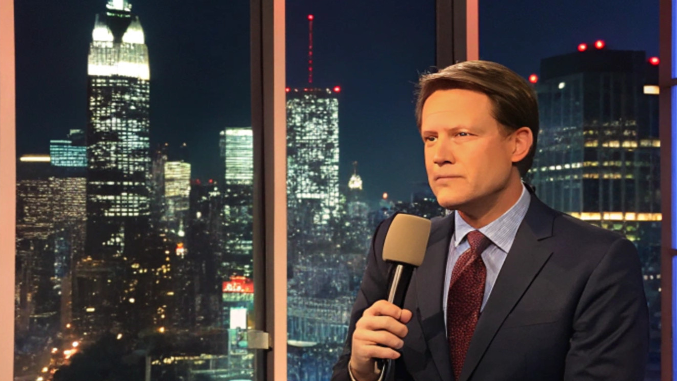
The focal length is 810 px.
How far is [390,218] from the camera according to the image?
1.59 meters

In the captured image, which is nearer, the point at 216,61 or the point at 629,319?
the point at 629,319

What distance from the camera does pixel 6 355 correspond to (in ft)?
11.1

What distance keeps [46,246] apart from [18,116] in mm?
590

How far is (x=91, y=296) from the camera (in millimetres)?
3611

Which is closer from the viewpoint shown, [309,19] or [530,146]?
[530,146]

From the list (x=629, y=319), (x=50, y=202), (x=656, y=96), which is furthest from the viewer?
(x=656, y=96)

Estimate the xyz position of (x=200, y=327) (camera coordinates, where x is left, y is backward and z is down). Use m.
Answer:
(0.65, -3.78, 0.65)

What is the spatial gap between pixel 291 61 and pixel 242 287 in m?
1.14

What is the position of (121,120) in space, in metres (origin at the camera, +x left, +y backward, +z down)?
(1.00, -3.71, -0.32)

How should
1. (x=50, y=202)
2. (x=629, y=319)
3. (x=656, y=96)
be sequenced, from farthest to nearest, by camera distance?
(x=656, y=96) → (x=50, y=202) → (x=629, y=319)

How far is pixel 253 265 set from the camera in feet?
12.8

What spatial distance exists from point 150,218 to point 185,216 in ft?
0.54

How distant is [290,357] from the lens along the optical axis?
3.91 m

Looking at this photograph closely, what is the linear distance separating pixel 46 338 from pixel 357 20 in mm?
2158

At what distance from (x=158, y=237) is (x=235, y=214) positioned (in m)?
0.39

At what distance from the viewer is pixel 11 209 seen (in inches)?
134

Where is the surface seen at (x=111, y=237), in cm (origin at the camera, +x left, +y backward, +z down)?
(104, -365, 22)

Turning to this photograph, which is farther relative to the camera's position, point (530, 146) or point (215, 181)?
point (215, 181)

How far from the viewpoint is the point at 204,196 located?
3.82 meters

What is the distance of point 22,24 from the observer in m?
3.57

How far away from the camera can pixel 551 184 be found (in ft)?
14.1

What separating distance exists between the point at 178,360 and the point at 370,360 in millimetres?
2551
